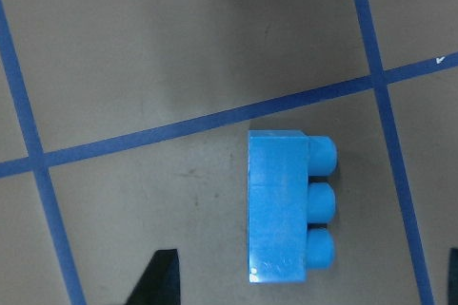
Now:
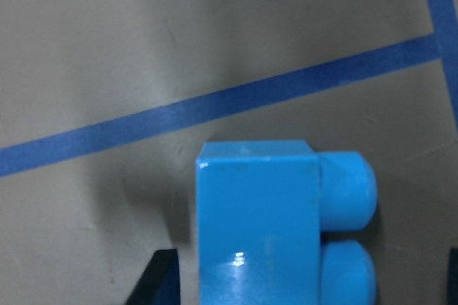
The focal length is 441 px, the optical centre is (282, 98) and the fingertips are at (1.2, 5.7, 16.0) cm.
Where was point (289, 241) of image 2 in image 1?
[292, 179]
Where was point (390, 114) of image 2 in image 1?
[347, 117]
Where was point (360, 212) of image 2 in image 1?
[328, 166]
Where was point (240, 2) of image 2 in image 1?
[269, 57]
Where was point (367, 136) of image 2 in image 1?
[334, 128]
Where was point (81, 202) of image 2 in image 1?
[184, 160]
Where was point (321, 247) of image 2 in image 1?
[308, 183]
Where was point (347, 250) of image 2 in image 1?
[321, 186]
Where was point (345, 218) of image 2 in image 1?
[320, 169]
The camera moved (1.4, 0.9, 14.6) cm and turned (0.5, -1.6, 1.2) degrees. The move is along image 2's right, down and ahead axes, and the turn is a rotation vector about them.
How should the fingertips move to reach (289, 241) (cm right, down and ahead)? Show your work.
In image 1: (292, 179)
Lens distortion: small
Without the rotation = (292, 179) rotated by (-0.5, 1.6, -1.2) degrees = (306, 183)
Shift in y = 183 − 241 = -58 px
Pixels from centre = 183 − 98 = 85 px
Depth = (focal length × move down − pixels from centre × move ahead) ÷ shift = (441 × 0.9 − 85 × 14.6) ÷ (-58) = (396.9 − 1241) ÷ (-58) = -844.1 ÷ (-58) = 14.6 cm
Right of the camera = (x − centre x) × depth ÷ focal length = (289 − 282) × 14.6 ÷ 441 = 0.2 cm
Down from the camera = (y − centre y) × depth ÷ focal length = (241 − 98) × 14.6 ÷ 441 = 4.7 cm
Offset = (right, down, depth) − fingertips = (0.2, 4.7, 14.6) − (1.2, 5.7, 16.0) = (-1.0, -1.0, -1.4) cm
Between the fingers? maybe
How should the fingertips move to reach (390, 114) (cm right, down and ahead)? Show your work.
In image 1: (347, 117)
Lens distortion: small
Without the rotation = (347, 117) rotated by (-0.5, 1.6, -1.2) degrees = (360, 119)
Shift in x = 360 − 390 = -30 px
Pixels from centre = 360 − 282 = 78 px
Depth = (focal length × move right − pixels from centre × move ahead) ÷ shift = (441 × 1.4 − 78 × 14.6) ÷ (-30) = (617.4 − 1138.8) ÷ (-30) = -521.4 ÷ (-30) = 17.4 cm
Right of the camera = (x − centre x) × depth ÷ focal length = (390 − 282) × 17.4 ÷ 441 = 4.3 cm
Down from the camera = (y − centre y) × depth ÷ focal length = (114 − 98) × 17.4 ÷ 441 = 0.6 cm
Offset = (right, down, depth) − fingertips = (4.3, 0.6, 17.4) − (1.2, 5.7, 16.0) = (3.1, -5.1, 1.4) cm
Between the fingers? no
